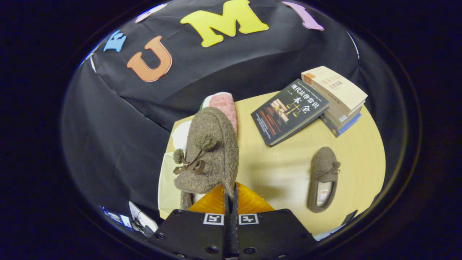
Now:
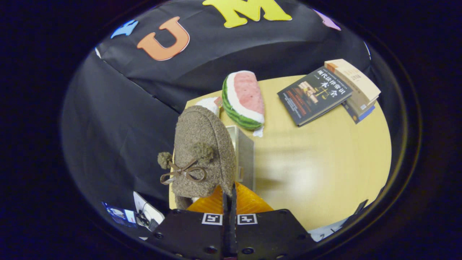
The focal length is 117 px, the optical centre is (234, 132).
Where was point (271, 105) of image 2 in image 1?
[245, 127]
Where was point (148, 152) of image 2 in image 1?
[141, 166]
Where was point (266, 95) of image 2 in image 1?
[242, 116]
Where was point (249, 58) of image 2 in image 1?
[228, 78]
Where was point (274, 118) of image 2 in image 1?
[247, 140]
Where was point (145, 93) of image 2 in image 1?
[138, 111]
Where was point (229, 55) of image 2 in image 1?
[208, 77]
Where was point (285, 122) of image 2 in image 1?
[258, 143]
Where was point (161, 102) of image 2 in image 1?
[152, 120]
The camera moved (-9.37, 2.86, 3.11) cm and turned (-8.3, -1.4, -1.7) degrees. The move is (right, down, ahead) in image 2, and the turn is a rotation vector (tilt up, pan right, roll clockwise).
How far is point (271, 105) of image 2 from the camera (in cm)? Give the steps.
Same point in image 1: (245, 127)
Lens distortion: too large to triangulate
Depth ≈ 46.4 cm
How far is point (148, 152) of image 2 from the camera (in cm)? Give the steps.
Same point in image 1: (141, 166)
Lens distortion: too large to triangulate
Depth ≈ 73.3 cm
